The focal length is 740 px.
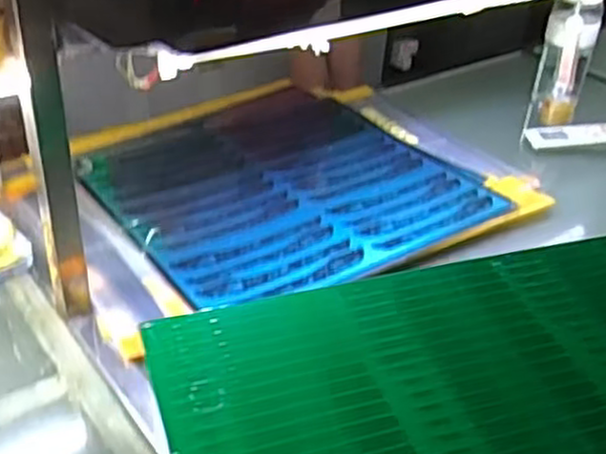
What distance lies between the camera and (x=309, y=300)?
2.178 feet

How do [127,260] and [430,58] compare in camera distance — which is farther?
[430,58]

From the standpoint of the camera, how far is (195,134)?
1.088 metres

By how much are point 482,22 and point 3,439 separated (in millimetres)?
1959

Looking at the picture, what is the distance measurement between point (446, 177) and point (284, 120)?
267 mm

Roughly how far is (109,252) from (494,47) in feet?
5.522

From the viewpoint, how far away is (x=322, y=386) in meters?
0.585

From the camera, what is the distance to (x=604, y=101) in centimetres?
135.1

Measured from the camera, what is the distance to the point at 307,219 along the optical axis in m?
0.918

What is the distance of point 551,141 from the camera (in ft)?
3.620

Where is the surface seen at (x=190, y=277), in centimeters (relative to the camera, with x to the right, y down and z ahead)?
(-12.3, 5.5, 80.6)

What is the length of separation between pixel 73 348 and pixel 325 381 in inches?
11.16

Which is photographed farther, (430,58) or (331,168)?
(430,58)

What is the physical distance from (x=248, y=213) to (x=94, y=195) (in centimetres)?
19.7

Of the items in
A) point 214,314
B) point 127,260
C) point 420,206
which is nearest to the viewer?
point 214,314

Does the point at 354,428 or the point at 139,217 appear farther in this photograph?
the point at 139,217

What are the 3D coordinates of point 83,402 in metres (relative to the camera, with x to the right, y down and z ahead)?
(-0.201, 0.160, 0.672)

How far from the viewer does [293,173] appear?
39.82 inches

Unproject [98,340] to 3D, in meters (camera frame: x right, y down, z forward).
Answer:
(-0.206, 0.115, 0.740)

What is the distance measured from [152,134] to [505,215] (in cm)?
51.6

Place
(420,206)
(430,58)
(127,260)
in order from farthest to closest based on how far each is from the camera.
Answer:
(430,58), (420,206), (127,260)

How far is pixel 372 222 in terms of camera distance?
3.022ft

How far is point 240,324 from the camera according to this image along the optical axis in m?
0.621
